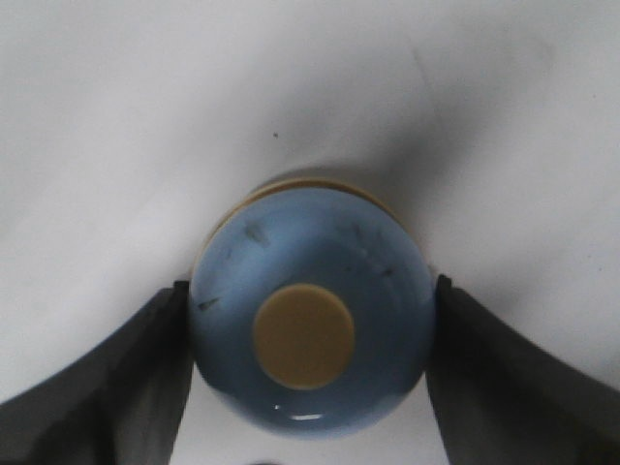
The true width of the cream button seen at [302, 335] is 1.9 cm.
